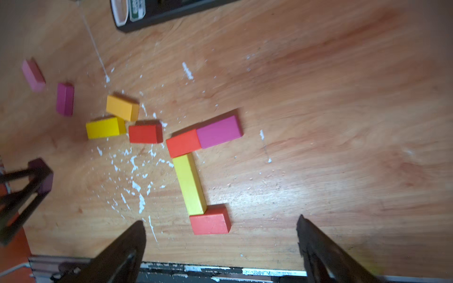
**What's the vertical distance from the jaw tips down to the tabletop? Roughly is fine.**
0.13 metres

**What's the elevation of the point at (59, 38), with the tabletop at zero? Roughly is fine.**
0.00 metres

